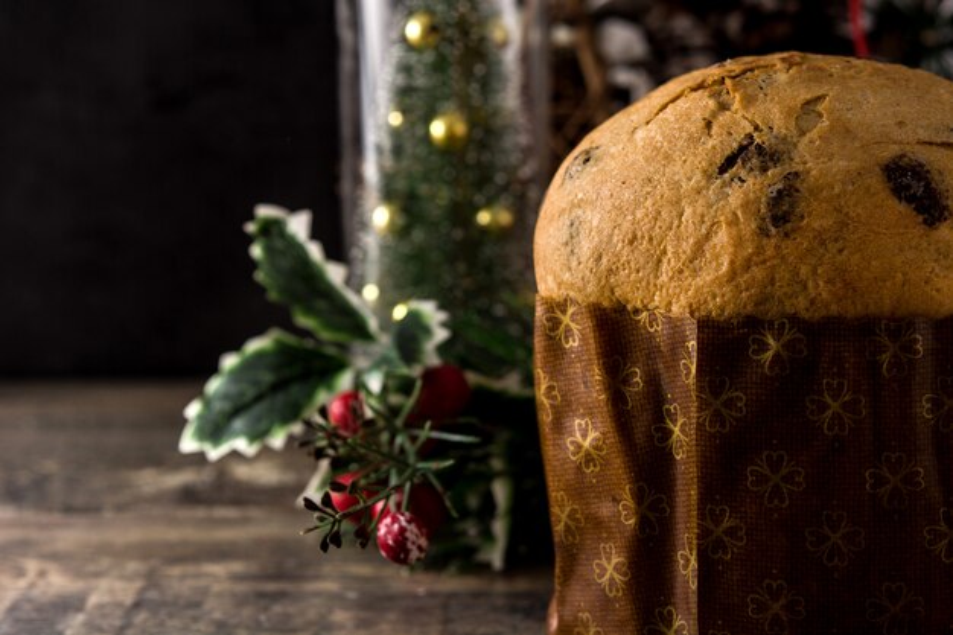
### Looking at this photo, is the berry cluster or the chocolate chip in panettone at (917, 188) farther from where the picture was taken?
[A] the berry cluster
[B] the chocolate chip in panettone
[A] the berry cluster

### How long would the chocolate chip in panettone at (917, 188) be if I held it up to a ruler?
18 millimeters

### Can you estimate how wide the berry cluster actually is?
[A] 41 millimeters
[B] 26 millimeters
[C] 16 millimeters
[A] 41 millimeters

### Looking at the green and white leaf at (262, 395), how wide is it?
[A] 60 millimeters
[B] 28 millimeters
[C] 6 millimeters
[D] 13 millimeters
[B] 28 millimeters

